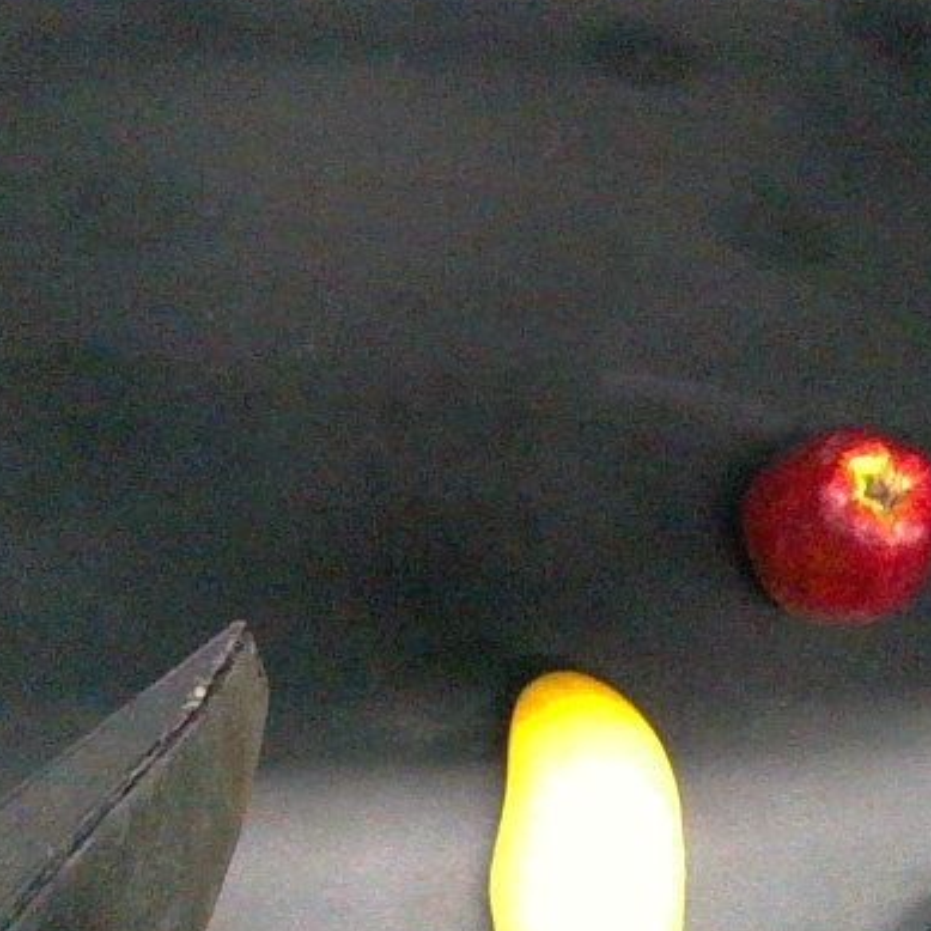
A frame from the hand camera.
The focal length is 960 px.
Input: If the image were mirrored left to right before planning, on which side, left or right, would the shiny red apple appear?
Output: left
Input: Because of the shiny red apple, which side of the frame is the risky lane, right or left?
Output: right
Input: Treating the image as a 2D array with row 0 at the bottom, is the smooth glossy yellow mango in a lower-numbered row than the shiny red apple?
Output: yes
